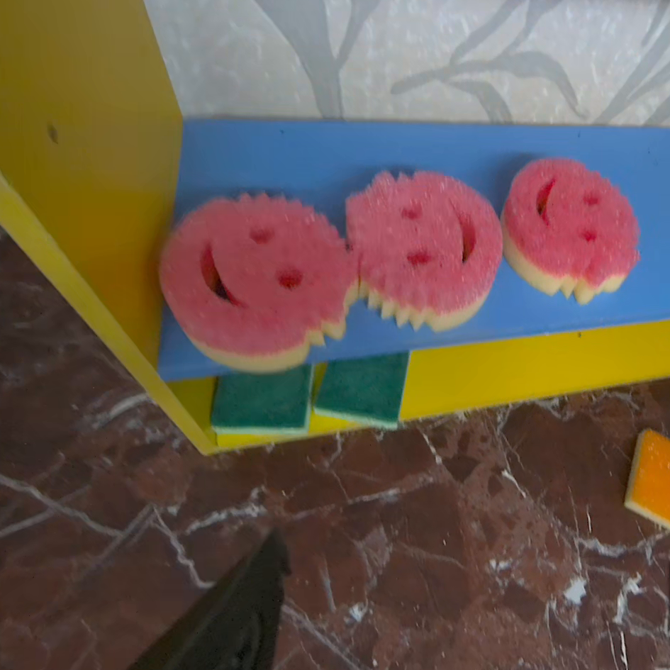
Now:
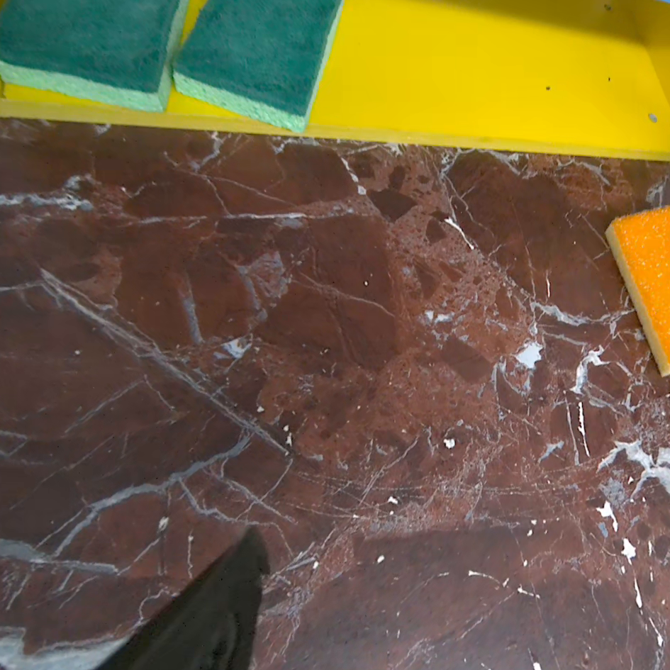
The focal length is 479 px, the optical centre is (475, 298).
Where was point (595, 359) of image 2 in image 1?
[634, 587]
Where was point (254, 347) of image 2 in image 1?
[369, 609]
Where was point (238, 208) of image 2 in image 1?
[355, 493]
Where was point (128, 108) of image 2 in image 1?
[286, 434]
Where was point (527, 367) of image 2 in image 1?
[574, 603]
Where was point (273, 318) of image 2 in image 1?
[380, 583]
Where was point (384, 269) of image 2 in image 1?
[457, 527]
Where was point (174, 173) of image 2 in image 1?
[314, 473]
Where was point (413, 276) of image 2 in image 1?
[479, 529]
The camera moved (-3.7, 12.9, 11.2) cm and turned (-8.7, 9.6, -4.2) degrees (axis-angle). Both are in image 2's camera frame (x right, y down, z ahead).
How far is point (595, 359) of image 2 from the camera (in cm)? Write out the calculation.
Match in image 1: (634, 587)
Lens distortion: small, but non-square pixels can throw off triangulation
Estimated depth ~ 33.5 cm
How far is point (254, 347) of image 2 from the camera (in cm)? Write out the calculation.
Match in image 1: (369, 609)
Lens distortion: small, but non-square pixels can throw off triangulation
Estimated depth ~ 25.2 cm
